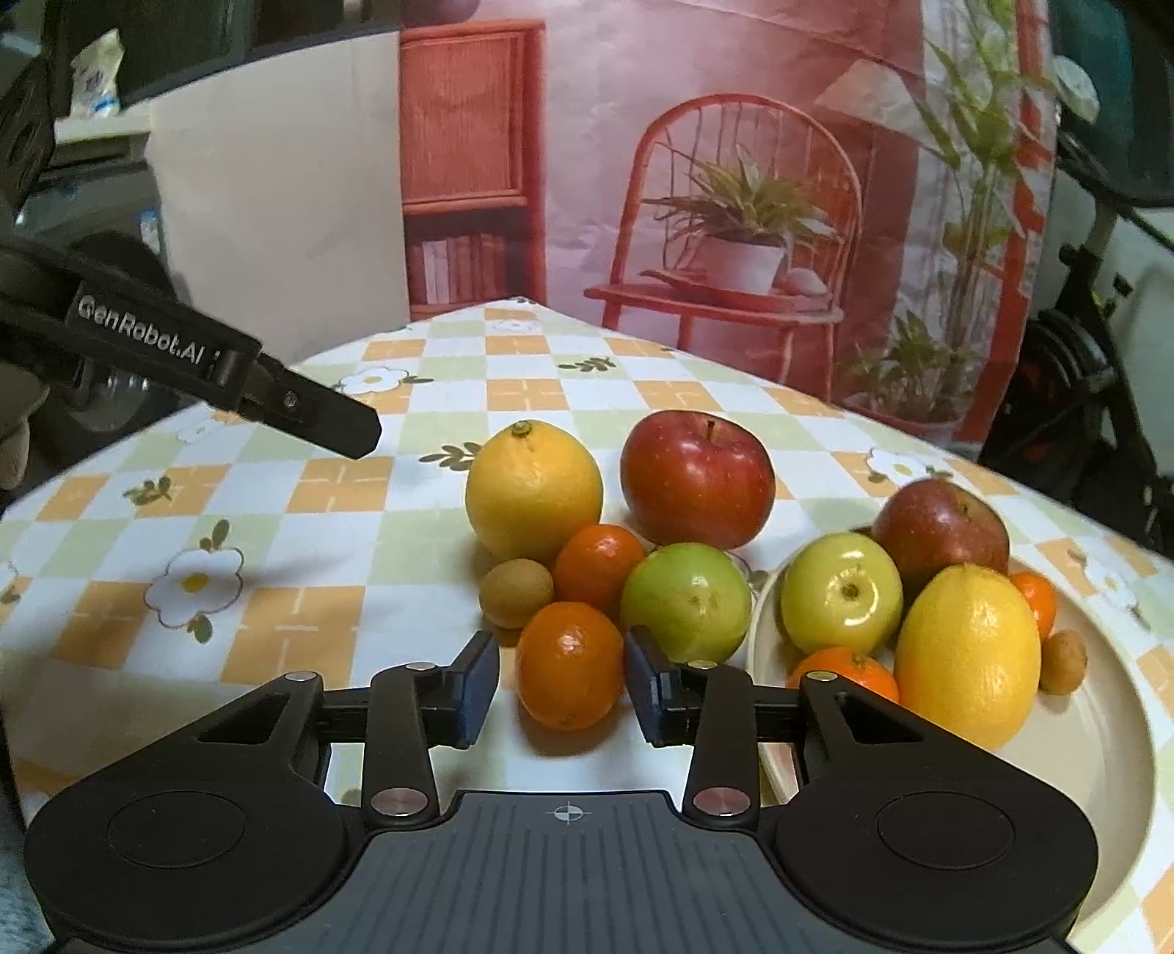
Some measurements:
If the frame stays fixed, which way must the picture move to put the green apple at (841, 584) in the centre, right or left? Left
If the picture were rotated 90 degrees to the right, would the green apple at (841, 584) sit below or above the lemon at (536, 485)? Below
